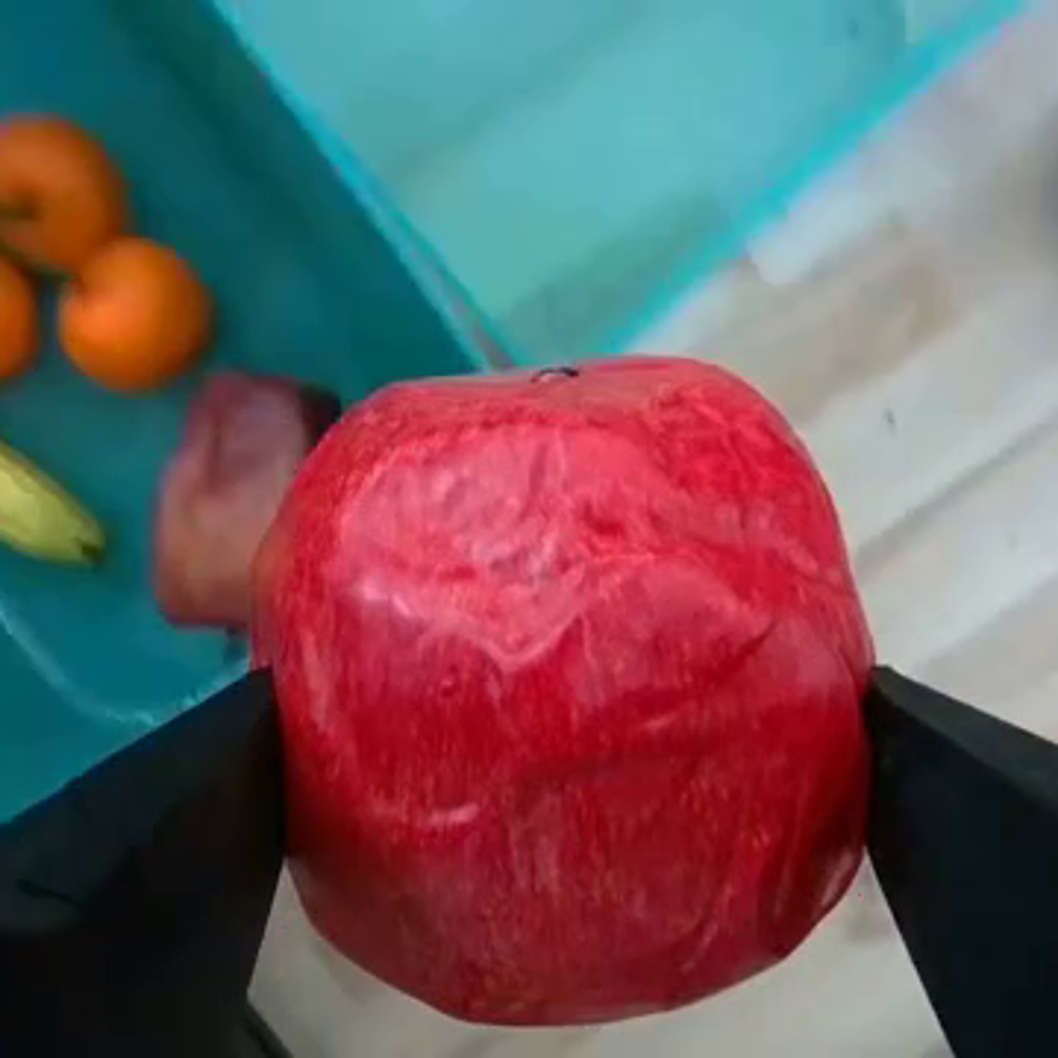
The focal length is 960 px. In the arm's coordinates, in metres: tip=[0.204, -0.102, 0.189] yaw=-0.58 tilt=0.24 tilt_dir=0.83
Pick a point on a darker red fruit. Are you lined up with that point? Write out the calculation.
Darker red fruit: pixel (562, 645)
Going straight down, the gripper lands at: (578, 703)
Gap right in the picture ≈ -0.005 m
Gap up in the picture ≈ 0.013 m
Picture right, in the arm's axes = (cos(yaw), sin(yaw)) = (cos(-0.58), sin(-0.58)) = (0.836, -0.548)
Picture up, in the arm's axes = (-sin(yaw), cos(yaw)) = (0.548, 0.836)
Move = gap right * picture right + gap up * picture up = -0.005 * (0.836, -0.548) + 0.013 * (0.548, 0.836) = (0.003, 0.014) m
Goal = tip + move = (0.204, -0.102) + (0.003, 0.014) = (0.207, -0.088) m
Distance to move = sqrt(0.003^2 + 0.014^2) = 0.014 m
Lined up (within 0.02 m)? 0.014 < 0.02, so yes
